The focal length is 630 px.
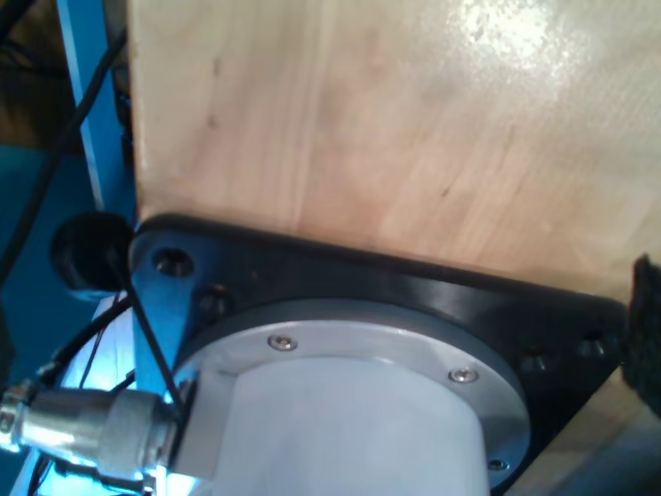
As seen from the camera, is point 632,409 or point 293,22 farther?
point 632,409

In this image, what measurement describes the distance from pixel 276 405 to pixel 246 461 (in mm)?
20

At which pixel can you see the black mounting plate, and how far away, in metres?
[413, 300], 0.176 metres

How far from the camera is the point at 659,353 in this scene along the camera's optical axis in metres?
0.121

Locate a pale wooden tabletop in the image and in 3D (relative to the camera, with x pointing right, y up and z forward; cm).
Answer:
[413,135], at (2.0, 2.7, 14.6)

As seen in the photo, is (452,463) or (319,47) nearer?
(319,47)

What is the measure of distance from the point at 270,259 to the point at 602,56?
0.305 feet

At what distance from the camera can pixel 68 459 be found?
7.13 inches

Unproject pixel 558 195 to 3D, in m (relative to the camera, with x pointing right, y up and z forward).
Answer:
(0.056, 0.014, 0.154)

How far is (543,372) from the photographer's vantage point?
19.5 centimetres

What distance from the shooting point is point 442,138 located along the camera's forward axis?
14.6 centimetres

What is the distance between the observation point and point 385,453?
18.2 cm

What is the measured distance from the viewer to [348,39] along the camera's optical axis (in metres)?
0.131

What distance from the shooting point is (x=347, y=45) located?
0.132 m

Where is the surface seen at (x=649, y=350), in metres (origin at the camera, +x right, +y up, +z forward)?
(0.062, -0.019, 0.123)

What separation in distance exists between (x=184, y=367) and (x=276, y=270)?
4.7 centimetres

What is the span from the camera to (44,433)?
0.177 meters

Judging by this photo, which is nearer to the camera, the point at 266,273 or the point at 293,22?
the point at 293,22

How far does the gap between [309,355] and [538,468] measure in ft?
0.395
